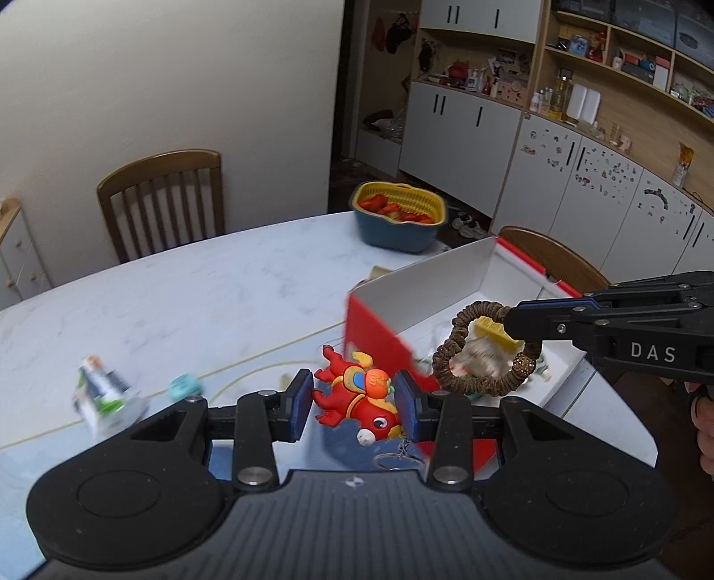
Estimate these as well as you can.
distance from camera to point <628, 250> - 54.0 inches
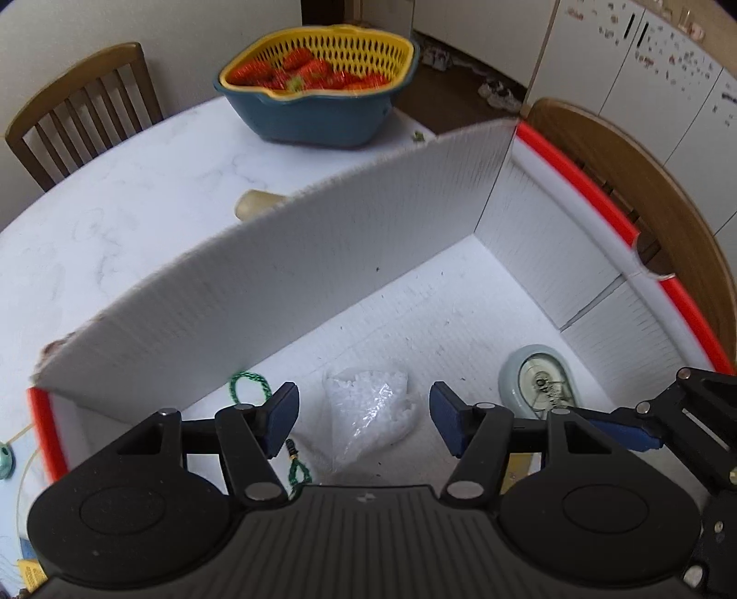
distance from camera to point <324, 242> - 6.2 inches
